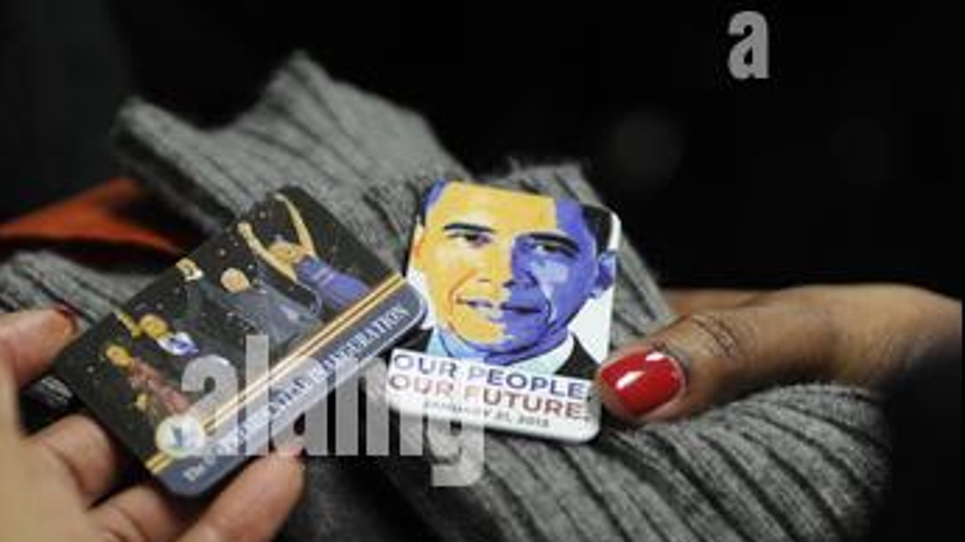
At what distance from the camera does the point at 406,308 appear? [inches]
The depth is 22.2 in.
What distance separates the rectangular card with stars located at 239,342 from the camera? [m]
It's 0.558 m away.
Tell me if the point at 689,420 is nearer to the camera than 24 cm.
No.
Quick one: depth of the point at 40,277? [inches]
I'd say 22.9 in.
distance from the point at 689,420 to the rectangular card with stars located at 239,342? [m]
0.126 m or so.
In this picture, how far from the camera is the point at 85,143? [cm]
68.5 cm or so.
